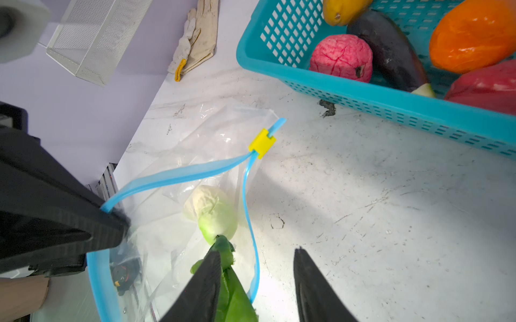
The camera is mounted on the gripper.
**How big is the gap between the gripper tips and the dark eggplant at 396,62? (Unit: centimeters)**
The gap is 23 centimeters.

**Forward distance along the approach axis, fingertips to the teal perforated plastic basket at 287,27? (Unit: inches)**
About 9 inches.

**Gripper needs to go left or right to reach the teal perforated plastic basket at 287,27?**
Right, I think.

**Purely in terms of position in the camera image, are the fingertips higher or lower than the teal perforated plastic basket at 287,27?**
The fingertips are lower in the camera image.

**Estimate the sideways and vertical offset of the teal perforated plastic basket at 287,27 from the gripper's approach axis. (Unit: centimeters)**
Move the gripper 5 centimeters right and 12 centimeters up.

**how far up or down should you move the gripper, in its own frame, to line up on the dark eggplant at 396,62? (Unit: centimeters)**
The up/down move of the end effector in its own frame that lines it up with the dark eggplant at 396,62 is 8 centimeters up.

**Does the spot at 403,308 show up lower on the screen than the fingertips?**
Yes.

